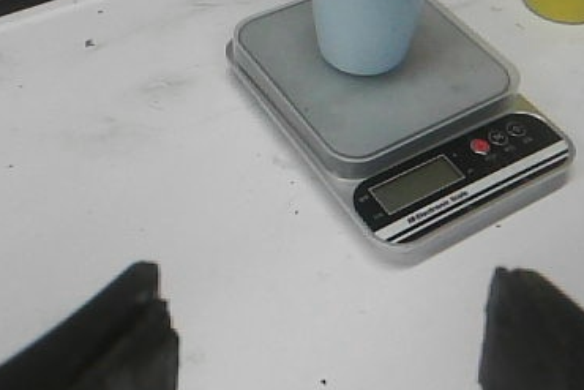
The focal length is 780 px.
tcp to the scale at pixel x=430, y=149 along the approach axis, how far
33.0 cm
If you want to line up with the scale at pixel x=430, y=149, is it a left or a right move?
right
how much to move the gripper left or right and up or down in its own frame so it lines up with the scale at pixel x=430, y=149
5.9 cm right / 9.1 cm down
